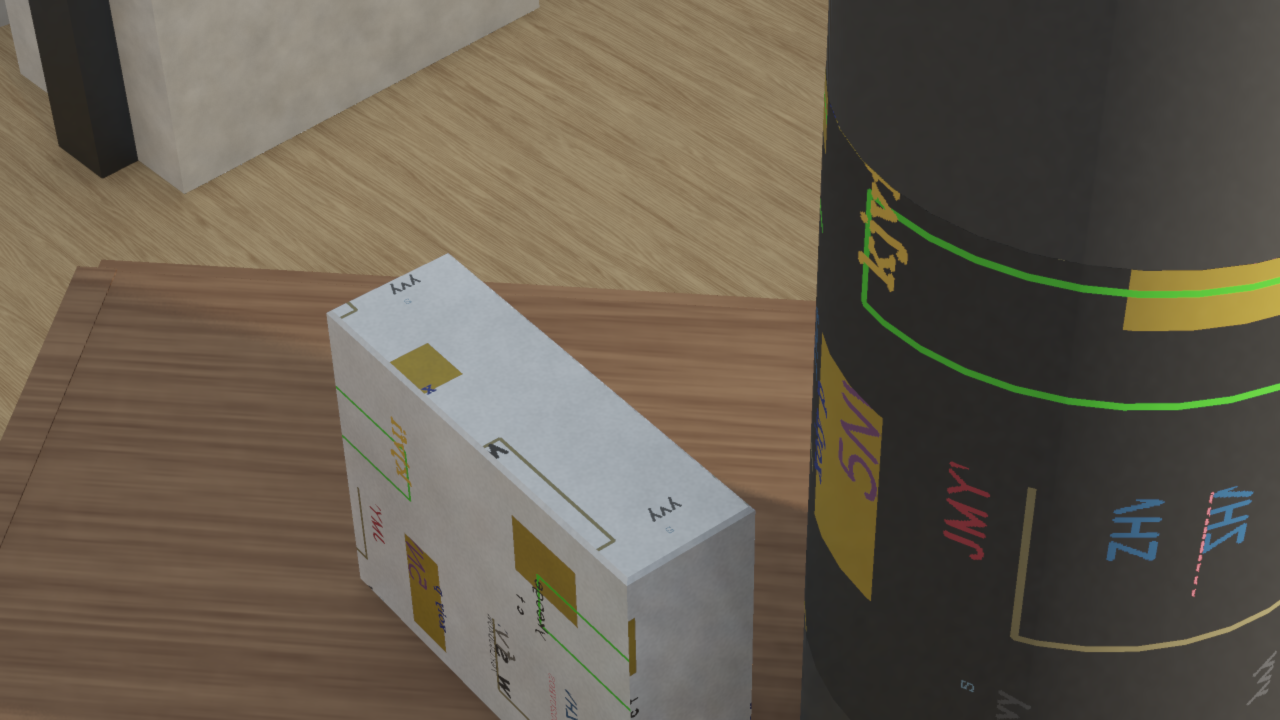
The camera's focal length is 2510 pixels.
Depth to the box located at (535, 514), please.
It's roughly 16.7 in from the lens.
Depth to the spot at (853, 101), please.
It's roughly 13.8 in from the lens.
Depth to the spot at (298, 352), please.
It's roughly 22.1 in from the lens.
Depth to the spot at (819, 102), please.
It's roughly 111.9 in from the lens.
Depth to the spot at (807, 660), please.
It's roughly 17.5 in from the lens.
Depth to the spot at (1031, 234), please.
It's roughly 13.2 in from the lens.
